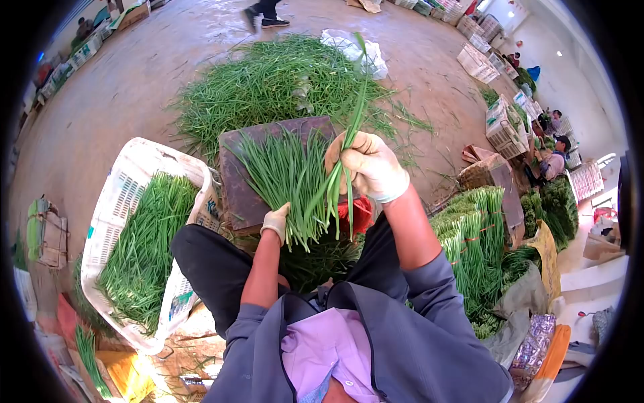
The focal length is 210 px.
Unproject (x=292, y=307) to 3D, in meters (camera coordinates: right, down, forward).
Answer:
(-0.058, 0.222, 0.394)

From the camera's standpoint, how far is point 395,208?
0.326 metres

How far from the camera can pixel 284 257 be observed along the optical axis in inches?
31.90

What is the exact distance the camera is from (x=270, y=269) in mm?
479

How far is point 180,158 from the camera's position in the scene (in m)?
0.537

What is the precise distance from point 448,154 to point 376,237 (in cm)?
109.6

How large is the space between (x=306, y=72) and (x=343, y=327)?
1108 mm

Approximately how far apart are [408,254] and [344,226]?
1.796 feet

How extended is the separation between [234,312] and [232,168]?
1.490 ft

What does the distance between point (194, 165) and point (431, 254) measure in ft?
2.197

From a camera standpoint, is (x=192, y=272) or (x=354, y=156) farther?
(x=192, y=272)

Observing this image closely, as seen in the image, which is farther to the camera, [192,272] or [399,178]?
[192,272]

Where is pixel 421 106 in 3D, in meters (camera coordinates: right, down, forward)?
(0.787, -0.747, 1.332)

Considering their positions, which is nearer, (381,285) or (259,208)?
(381,285)

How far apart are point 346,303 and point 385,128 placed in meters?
1.088

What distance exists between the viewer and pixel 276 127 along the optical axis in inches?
28.44

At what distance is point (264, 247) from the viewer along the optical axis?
1.646 feet

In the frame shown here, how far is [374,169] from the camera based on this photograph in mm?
264

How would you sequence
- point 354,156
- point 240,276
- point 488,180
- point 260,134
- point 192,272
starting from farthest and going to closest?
point 488,180 → point 260,134 → point 240,276 → point 192,272 → point 354,156

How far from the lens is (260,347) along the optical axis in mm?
243

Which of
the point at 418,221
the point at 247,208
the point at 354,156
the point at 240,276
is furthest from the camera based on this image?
the point at 247,208

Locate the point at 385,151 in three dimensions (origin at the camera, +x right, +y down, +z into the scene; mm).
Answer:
(91, -71, 271)

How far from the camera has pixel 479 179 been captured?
1.000 m
